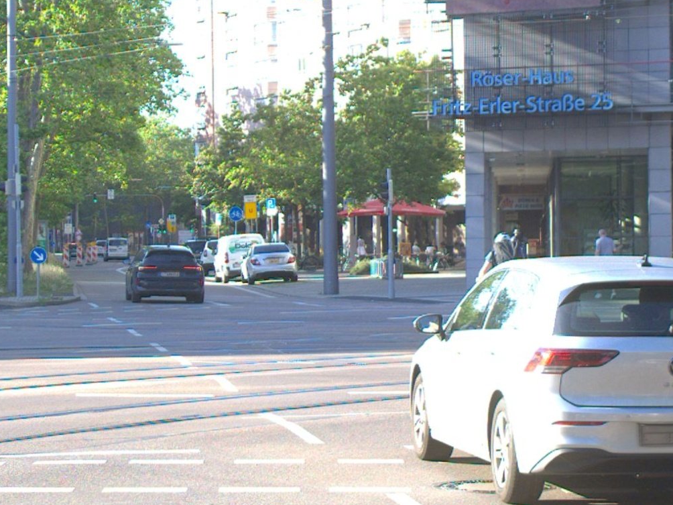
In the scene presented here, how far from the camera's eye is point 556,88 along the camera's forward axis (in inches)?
2528

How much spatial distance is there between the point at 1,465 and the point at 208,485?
6.51 ft

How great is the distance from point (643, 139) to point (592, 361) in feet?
169

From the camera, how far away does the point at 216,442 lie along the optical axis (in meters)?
17.7

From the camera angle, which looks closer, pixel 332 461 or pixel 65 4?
pixel 332 461

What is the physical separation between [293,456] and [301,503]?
2947 mm

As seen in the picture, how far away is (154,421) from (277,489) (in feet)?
18.9

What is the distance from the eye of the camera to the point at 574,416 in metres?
12.7

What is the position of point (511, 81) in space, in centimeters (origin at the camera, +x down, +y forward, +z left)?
(-466, 6338, -479)

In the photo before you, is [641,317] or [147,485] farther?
[147,485]

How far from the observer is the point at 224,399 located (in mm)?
22815

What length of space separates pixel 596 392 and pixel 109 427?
7.56m

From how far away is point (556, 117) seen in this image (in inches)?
2534

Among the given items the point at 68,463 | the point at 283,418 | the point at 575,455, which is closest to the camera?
the point at 575,455

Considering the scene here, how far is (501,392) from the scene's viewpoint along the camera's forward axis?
1342 centimetres

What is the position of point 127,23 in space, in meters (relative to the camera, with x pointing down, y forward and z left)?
(-7.59, 76.55, 6.99)

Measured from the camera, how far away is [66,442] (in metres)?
18.0

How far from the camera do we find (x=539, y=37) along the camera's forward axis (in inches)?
2540

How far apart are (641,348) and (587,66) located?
51906 millimetres

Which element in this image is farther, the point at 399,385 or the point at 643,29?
the point at 643,29

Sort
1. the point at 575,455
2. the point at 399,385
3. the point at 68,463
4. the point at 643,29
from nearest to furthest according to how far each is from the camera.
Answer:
the point at 575,455 → the point at 68,463 → the point at 399,385 → the point at 643,29

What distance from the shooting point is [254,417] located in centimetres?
2051

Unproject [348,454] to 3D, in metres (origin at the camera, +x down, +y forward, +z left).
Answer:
(1.47, 16.81, -0.08)
